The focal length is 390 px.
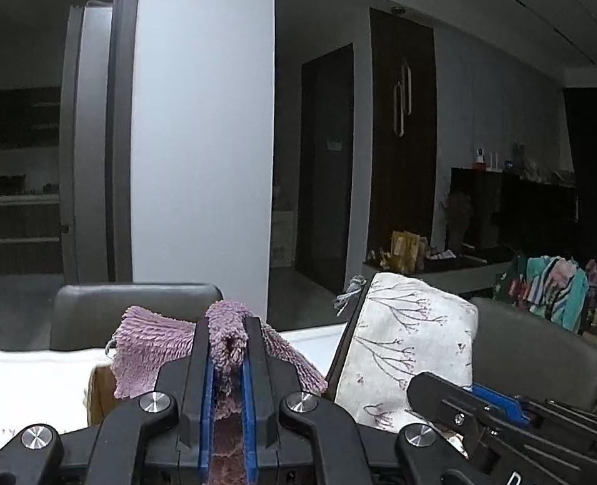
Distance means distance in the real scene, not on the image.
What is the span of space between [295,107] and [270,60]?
7.531 ft

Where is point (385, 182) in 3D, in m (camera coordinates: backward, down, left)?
(-2.804, -0.440, -0.657)

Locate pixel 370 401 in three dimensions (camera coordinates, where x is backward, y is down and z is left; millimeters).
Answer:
(-172, 75, -37)

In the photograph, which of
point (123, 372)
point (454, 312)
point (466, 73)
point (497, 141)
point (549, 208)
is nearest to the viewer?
point (123, 372)

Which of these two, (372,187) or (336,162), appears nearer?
(372,187)

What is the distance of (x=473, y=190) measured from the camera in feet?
10.00

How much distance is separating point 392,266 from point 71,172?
81.82 inches

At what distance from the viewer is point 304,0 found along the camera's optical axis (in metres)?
2.52

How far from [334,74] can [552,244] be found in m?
3.09

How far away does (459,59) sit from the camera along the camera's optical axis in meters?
2.96

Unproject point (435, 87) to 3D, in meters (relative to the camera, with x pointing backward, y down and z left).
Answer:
(-2.866, -1.242, -1.177)

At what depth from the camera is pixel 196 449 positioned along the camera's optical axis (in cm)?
6.9

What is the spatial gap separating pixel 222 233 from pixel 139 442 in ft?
5.03

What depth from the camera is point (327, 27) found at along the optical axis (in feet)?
10.04

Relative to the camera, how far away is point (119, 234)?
1395 mm

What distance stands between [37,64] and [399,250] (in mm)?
3415

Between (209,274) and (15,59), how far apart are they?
2.89 metres

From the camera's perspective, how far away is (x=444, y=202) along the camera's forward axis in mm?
3088

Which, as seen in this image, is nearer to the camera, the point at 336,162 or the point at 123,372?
the point at 123,372

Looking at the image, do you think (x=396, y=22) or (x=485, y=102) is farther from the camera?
(x=485, y=102)

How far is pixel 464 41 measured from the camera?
2962 millimetres

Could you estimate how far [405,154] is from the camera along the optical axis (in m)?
2.83

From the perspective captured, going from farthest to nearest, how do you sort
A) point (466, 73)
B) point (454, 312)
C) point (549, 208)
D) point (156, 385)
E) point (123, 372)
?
point (549, 208) > point (466, 73) > point (454, 312) > point (123, 372) > point (156, 385)
